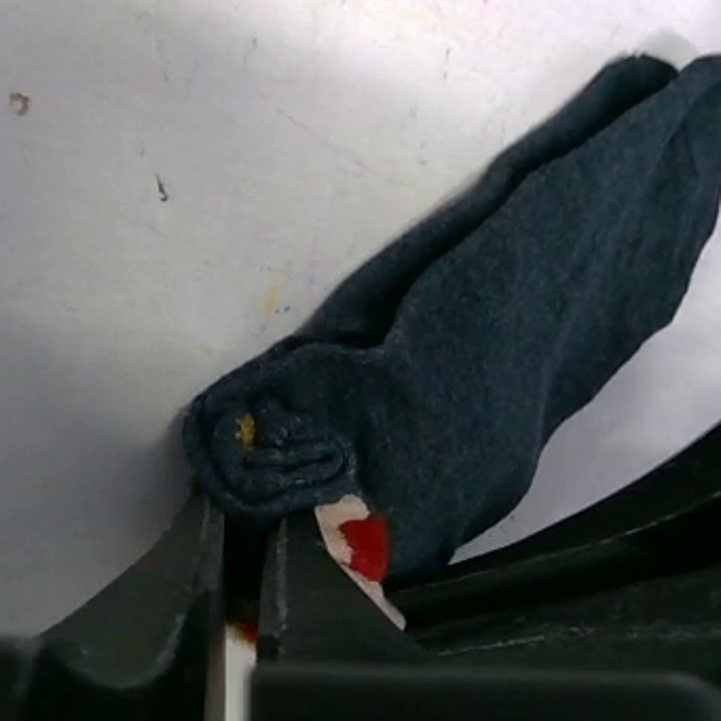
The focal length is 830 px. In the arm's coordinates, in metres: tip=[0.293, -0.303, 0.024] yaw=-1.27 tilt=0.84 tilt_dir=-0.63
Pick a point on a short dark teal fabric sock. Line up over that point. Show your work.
Short dark teal fabric sock: pixel (417, 396)
Spot straight below the gripper: (212, 471)
Error right in the image ≈ 0.037 m
Error up in the image ≈ 0.012 m
Image right, in the arm's axes = (cos(yaw), sin(yaw)) = (cos(-1.27), sin(-1.27)) = (0.296, -0.955)
Image up, in the arm's axes = (-sin(yaw), cos(yaw)) = (0.955, 0.296)
Move = error right × image right + error up × image up = 0.037 × (0.296, -0.955) + 0.012 × (0.955, 0.296) = (0.022, -0.032) m
Target = tip + move = (0.293, -0.303) + (0.022, -0.032) = (0.315, -0.335) m
Distance to move = √(0.022² + (-0.032)²) = 0.039 m
Already lined up (within 0.02 m)? 0.039 ≥ 0.02, so no
